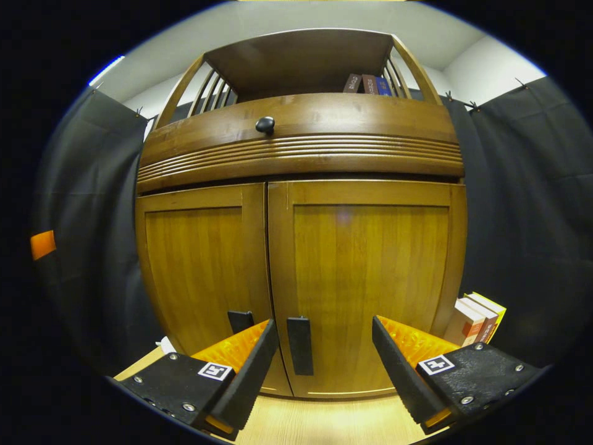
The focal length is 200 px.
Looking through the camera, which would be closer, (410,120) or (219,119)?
(410,120)

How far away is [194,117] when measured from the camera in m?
0.25

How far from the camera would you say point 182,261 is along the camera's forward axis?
262 millimetres

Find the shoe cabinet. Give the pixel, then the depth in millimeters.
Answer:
(299, 246), 233 millimeters

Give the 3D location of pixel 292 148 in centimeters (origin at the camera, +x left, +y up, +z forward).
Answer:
(0.7, 10.2, 22.3)

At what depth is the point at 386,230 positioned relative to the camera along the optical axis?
0.21m

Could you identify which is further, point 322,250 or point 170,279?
point 170,279

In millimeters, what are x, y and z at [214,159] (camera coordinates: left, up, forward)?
(114, 97, 240)

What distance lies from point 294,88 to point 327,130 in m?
0.62

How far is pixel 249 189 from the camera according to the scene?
0.777 ft

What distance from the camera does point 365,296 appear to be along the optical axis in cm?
22.2

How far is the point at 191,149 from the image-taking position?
24.8 centimetres

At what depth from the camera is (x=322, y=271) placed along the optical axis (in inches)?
9.04

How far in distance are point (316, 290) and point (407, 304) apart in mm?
127

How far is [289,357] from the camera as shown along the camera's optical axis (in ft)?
0.79

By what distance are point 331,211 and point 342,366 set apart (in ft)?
0.92

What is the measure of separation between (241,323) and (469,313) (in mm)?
495
